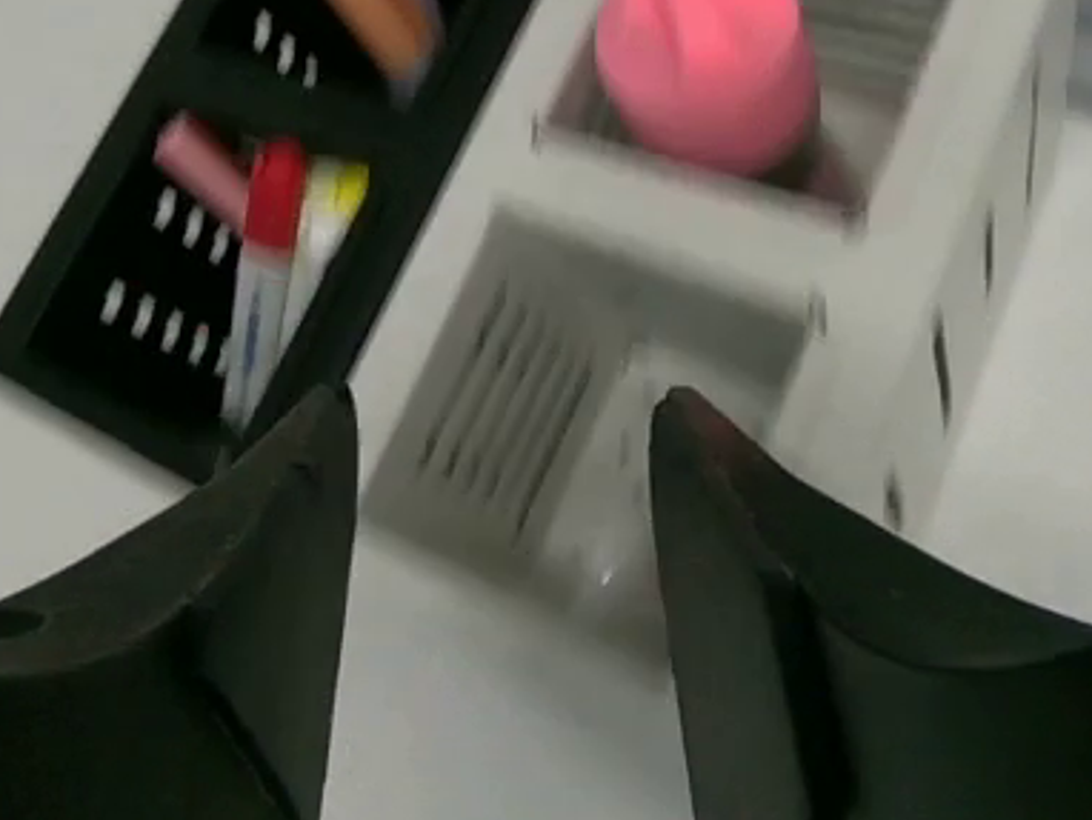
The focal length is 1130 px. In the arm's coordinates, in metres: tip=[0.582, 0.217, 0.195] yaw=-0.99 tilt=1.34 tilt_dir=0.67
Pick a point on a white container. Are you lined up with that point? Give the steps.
White container: pixel (593, 275)
Going straight down, the gripper lands at: (772, 625)
Error right in the image ≈ -0.019 m
Error up in the image ≈ 0.068 m
Image right, in the arm's axes = (cos(yaw), sin(yaw)) = (cos(-0.99), sin(-0.99)) = (0.549, -0.836)
Image up, in the arm's axes = (-sin(yaw), cos(yaw)) = (0.836, 0.549)
Move = error right × image right + error up × image up = -0.019 × (0.549, -0.836) + 0.068 × (0.836, 0.549) = (0.046, 0.053) m
Target = tip + move = (0.582, 0.217) + (0.046, 0.053) = (0.628, 0.270) m
Length of the move = √(0.046² + 0.053²) = 0.070 m
Lined up (within 0.02 m)? 0.070 ≥ 0.02, so no
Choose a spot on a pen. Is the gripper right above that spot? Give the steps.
Pen: pixel (281, 170)
Going straight down, the gripper lands at: (772, 625)
Error right in the image ≈ -0.088 m
Error up in the image ≈ 0.096 m
Image right, in the arm's axes = (cos(yaw), sin(yaw)) = (cos(-0.99), sin(-0.99)) = (0.549, -0.836)
Image up, in the arm's axes = (-sin(yaw), cos(yaw)) = (0.836, 0.549)
Move = error right × image right + error up × image up = -0.088 × (0.549, -0.836) + 0.096 × (0.836, 0.549) = (0.032, 0.126) m
Target = tip + move = (0.582, 0.217) + (0.032, 0.126) = (0.614, 0.343) m
Length of the move = √(0.032² + 0.126²) = 0.130 m
Lined up (within 0.02 m)? 0.130 ≥ 0.02, so no
